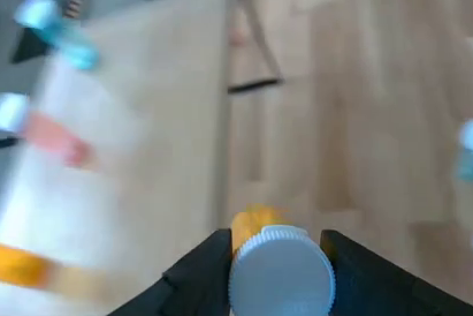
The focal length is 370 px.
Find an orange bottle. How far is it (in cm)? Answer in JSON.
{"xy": [279, 281], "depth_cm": 8.6}
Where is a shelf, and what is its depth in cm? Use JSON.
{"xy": [127, 192], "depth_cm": 25.7}
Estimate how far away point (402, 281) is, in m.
0.074
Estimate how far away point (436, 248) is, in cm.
31.0
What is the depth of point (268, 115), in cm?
43.0
